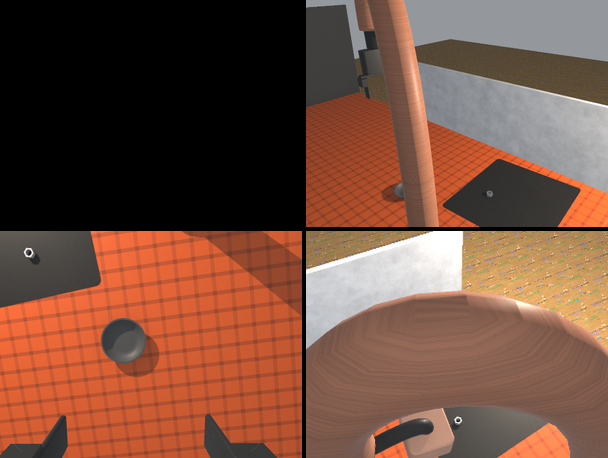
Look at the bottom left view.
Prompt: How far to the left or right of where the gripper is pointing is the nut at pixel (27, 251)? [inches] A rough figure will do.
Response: left by 8 inches

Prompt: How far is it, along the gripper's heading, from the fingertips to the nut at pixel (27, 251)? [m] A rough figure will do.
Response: 0.32 metres

